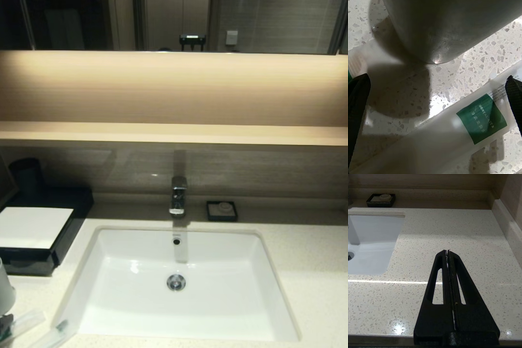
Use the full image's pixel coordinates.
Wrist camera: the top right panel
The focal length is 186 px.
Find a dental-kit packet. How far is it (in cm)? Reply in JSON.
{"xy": [481, 117], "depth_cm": 13.2}
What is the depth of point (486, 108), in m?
0.133
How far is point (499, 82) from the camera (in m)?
0.142
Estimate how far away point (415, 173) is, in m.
0.134
